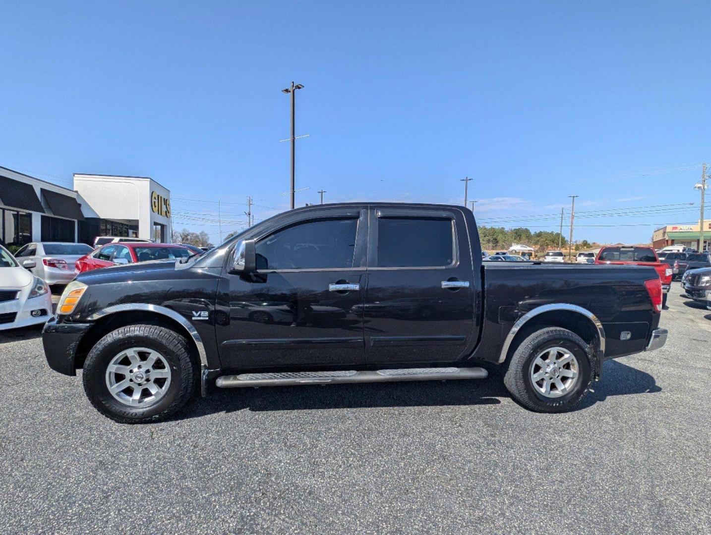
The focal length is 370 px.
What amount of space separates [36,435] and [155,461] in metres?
1.13

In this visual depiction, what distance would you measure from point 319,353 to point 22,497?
6.78ft

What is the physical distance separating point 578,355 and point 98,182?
3289cm

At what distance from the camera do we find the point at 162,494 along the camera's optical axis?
90.6 inches

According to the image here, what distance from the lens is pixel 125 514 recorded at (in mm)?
2127

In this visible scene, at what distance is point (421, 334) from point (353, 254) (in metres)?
0.94

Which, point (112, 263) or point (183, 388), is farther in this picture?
point (112, 263)

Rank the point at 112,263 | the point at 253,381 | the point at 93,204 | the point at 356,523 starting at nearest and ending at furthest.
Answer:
the point at 356,523, the point at 253,381, the point at 112,263, the point at 93,204

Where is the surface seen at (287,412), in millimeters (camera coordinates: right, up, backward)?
(-609, -1311, -3377)

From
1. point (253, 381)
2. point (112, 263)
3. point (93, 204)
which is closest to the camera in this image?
point (253, 381)

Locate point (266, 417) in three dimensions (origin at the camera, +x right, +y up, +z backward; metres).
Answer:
(-0.78, -1.32, -3.28)

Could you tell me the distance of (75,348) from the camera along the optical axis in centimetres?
314

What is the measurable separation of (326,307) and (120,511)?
1868 millimetres

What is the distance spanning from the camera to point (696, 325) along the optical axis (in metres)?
7.96

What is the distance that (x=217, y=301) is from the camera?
318 centimetres

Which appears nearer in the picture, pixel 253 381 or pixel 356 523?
pixel 356 523

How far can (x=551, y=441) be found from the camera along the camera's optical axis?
297 centimetres

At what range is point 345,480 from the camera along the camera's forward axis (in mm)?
2455

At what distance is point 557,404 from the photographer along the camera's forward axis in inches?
136

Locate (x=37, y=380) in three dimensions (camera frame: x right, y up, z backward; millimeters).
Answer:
(-3409, -1209, -4020)

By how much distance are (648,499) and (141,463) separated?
3.30 m

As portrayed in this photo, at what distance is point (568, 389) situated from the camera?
3.51 meters

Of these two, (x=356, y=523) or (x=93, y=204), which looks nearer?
(x=356, y=523)
